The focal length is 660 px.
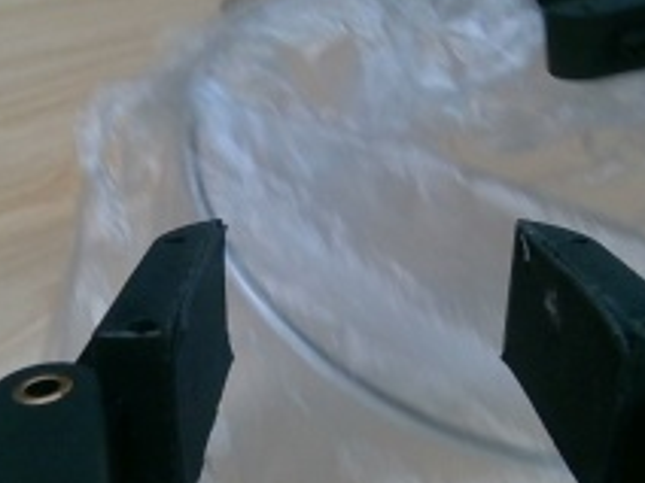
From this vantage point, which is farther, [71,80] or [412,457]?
[71,80]

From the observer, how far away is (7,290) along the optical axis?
11.34 inches

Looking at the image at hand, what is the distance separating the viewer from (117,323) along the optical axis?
7.1cm

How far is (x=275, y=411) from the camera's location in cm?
26.1

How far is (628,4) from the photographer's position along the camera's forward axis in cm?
17.9

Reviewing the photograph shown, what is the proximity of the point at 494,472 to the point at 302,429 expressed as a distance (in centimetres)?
8.8

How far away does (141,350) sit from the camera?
0.07 meters

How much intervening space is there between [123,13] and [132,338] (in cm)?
41.3

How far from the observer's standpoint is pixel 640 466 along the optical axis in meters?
0.07

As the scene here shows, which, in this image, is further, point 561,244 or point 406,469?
point 406,469

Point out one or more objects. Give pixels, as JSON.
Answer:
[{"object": "bag", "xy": [448, 177]}]

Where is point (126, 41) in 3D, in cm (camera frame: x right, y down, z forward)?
(-12.5, -12.8, 41.5)

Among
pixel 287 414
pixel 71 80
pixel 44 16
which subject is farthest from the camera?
pixel 44 16

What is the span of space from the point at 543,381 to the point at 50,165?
305mm

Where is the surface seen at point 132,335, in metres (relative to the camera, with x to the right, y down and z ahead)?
(-0.020, 0.010, 0.069)

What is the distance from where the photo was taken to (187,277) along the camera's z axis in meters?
0.08

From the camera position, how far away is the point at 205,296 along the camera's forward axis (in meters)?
0.09
